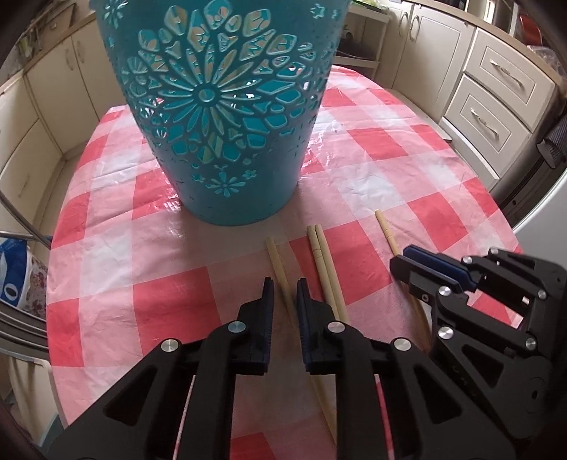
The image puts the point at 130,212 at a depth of 15 centimetres.
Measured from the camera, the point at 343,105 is 25 centimetres away.
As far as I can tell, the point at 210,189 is 11 centimetres from the camera.
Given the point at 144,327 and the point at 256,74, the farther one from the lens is the point at 144,327.
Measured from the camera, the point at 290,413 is 9 centimetres away.
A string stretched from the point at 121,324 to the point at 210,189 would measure 11 centimetres.
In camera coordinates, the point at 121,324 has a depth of 10 centimetres.
